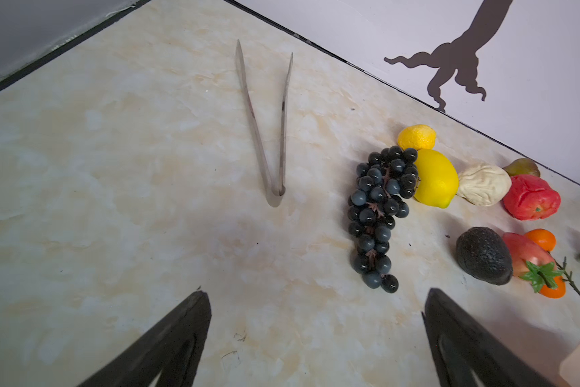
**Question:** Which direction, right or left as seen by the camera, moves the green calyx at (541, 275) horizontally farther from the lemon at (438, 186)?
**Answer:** right

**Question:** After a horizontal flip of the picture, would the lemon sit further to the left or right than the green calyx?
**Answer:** right

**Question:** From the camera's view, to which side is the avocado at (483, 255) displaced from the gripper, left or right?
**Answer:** right

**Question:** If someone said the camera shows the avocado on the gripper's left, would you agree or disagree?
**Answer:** disagree

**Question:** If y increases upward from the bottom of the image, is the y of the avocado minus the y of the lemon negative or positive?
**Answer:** negative

